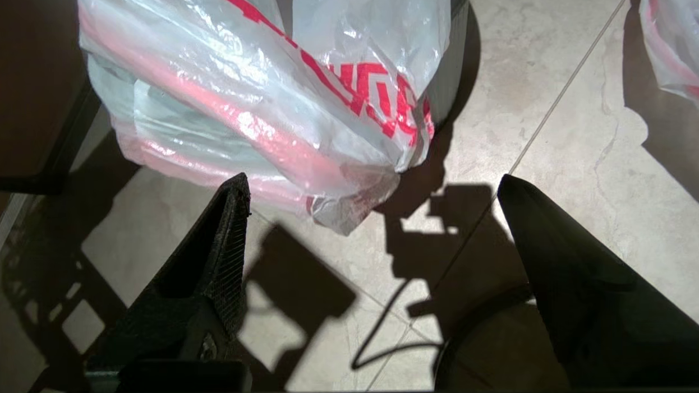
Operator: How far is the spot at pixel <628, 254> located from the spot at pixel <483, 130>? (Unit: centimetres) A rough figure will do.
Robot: 19 cm or so.
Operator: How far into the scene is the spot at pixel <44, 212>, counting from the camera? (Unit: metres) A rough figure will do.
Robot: The camera is 0.65 m from the spot at pixel <44, 212>.
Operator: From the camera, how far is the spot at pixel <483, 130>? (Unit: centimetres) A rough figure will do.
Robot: Depth: 41 cm.
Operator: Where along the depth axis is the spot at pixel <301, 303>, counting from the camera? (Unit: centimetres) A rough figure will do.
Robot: Maybe 47 cm.
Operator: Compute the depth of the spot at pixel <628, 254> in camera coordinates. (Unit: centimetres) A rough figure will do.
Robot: Looks like 36 cm.
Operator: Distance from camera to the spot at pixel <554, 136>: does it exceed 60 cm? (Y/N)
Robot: N
